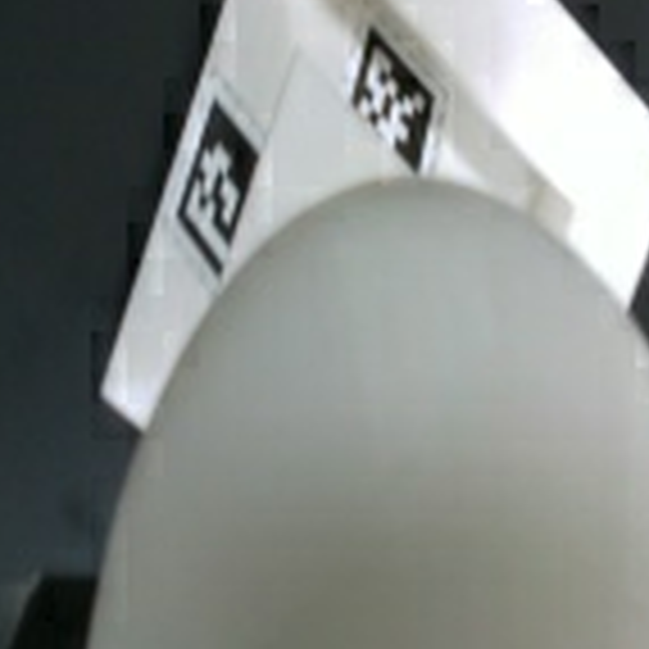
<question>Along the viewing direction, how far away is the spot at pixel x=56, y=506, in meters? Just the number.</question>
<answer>0.201</answer>
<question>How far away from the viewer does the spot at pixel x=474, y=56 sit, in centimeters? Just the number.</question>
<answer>16.2</answer>
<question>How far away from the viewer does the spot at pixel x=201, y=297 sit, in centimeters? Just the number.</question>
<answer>17.8</answer>
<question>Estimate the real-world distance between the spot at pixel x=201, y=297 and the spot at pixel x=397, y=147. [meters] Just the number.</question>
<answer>0.053</answer>
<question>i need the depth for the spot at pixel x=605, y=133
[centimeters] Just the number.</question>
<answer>16.7</answer>
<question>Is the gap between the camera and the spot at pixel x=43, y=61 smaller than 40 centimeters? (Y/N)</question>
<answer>Y</answer>
